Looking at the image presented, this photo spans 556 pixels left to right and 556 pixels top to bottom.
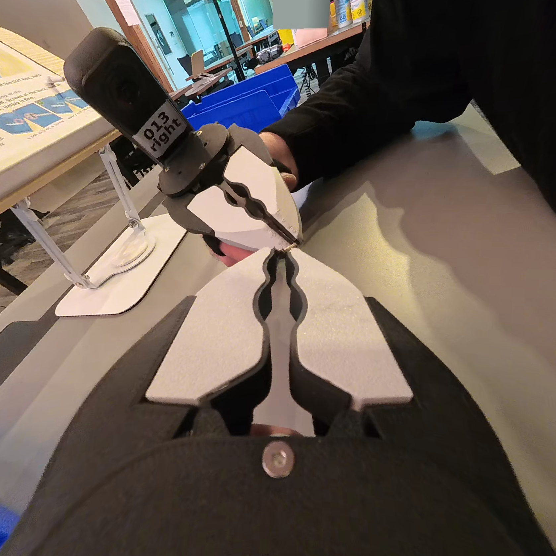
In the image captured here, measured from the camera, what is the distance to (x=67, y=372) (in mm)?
299

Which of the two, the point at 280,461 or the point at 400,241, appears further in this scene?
the point at 400,241

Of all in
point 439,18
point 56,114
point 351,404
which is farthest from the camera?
point 56,114

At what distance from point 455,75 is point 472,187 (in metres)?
0.128

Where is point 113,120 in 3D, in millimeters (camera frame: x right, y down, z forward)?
(-112, -108, 181)

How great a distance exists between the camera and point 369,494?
0.149 feet

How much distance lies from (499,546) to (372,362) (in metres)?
0.037

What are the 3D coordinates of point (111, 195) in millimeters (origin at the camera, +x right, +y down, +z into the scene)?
(-2328, -1171, 3747)

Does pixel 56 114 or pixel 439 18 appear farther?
pixel 56 114

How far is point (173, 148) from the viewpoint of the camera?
22.9 centimetres

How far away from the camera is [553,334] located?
164mm

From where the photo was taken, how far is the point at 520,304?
0.599 feet

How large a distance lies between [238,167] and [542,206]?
26.3 cm

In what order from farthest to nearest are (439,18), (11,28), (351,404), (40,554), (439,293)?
(11,28), (439,18), (439,293), (351,404), (40,554)

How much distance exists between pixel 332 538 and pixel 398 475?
1.5cm

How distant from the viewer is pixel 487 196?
25.9 cm

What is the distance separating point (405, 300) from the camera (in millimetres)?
215

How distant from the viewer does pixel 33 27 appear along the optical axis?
15.887ft

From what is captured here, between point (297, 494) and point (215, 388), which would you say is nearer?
point (297, 494)

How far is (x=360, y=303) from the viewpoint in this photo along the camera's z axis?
9.1 centimetres

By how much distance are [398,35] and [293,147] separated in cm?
15.0

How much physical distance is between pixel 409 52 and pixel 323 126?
0.110m

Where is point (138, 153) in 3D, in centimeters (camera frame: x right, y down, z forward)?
(-136.4, -122.1, 260.7)
